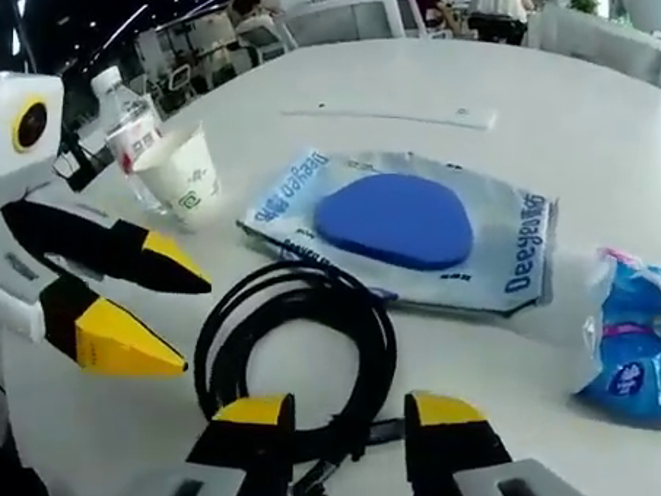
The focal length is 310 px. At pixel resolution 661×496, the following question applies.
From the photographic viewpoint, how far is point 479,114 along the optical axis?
1.061 ft

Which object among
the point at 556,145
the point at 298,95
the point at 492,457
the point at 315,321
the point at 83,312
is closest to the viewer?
the point at 492,457

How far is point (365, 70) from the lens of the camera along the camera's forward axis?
0.536m

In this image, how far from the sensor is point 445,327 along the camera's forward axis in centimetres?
15.8

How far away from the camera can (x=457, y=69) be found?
468 millimetres

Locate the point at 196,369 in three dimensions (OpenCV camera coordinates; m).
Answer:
(-0.080, 0.071, 0.161)

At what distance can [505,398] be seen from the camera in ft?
0.400

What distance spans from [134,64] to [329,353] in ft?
19.238

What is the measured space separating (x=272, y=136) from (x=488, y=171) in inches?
10.78

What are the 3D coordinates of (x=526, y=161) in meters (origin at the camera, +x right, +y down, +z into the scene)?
(0.184, -0.084, 0.244)

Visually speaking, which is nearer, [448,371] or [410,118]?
[448,371]

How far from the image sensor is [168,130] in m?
0.596

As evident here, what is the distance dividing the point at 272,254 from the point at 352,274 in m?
0.072

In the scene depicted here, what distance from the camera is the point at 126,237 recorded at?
6.05 inches

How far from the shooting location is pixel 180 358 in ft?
0.382

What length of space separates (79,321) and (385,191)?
0.688 feet

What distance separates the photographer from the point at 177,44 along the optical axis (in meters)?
3.844

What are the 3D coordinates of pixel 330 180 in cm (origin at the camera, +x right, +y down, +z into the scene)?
(0.0, -5.8, 26.1)

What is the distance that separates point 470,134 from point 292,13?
3.226 feet

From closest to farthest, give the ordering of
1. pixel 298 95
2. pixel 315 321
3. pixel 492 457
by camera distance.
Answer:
1. pixel 492 457
2. pixel 315 321
3. pixel 298 95

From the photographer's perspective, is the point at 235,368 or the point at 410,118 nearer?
the point at 235,368

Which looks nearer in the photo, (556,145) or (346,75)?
(556,145)

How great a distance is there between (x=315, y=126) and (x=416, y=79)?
0.214 meters
